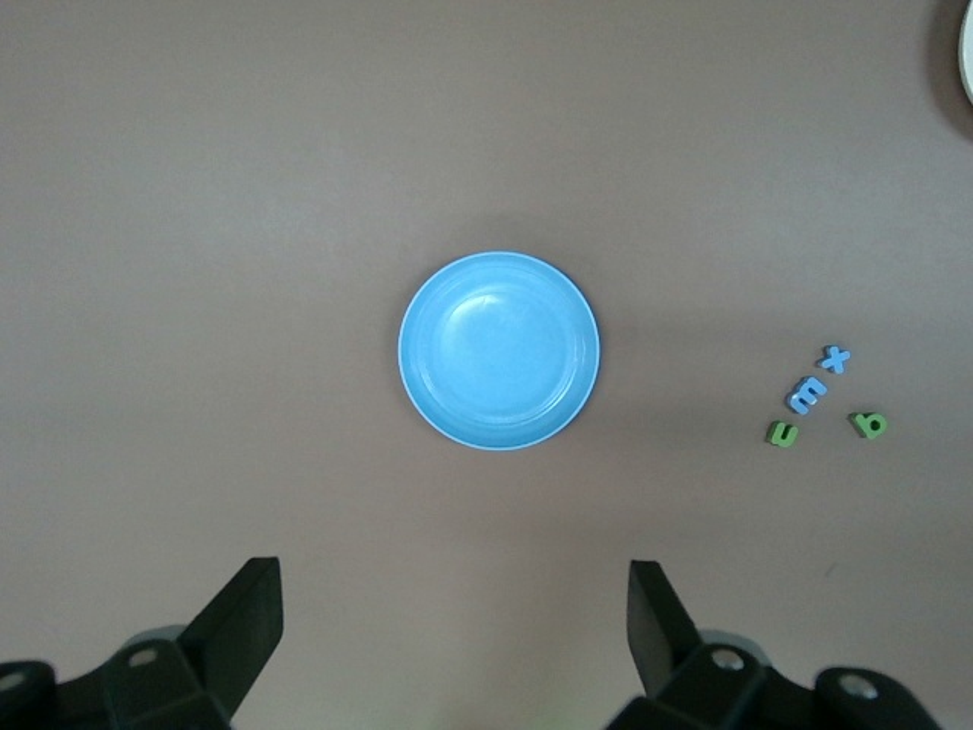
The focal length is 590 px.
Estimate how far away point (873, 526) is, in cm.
63.7
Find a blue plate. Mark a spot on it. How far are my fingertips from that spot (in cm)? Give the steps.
Where the fingertips would meet: at (454, 594), depth ≈ 16.4 cm
Blue plate: at (500, 350), depth ≈ 60.5 cm
Forward = object depth − fingertip depth = 60.5 − 16.4 = 44.1 cm
Right of the fingertips ≈ 2.0 cm
Down from the fingertips ≈ -8.4 cm
Distance = √(forward² + right² + down²) = √(44.1² + 2.0² + (-8.4)²) = 44.9 cm
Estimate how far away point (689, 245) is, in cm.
58.9
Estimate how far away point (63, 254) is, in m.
0.60
